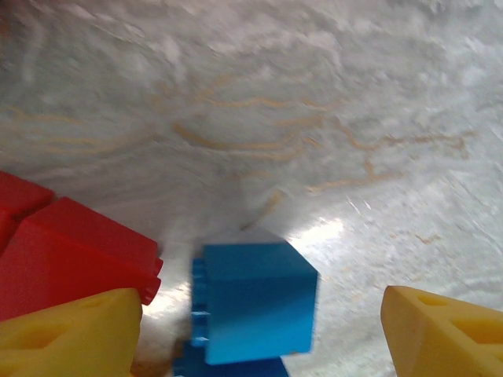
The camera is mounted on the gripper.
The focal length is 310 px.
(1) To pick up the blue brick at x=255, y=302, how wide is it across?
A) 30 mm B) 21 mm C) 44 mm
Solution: C)
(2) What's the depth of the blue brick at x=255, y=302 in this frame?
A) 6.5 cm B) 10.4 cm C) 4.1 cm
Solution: B)
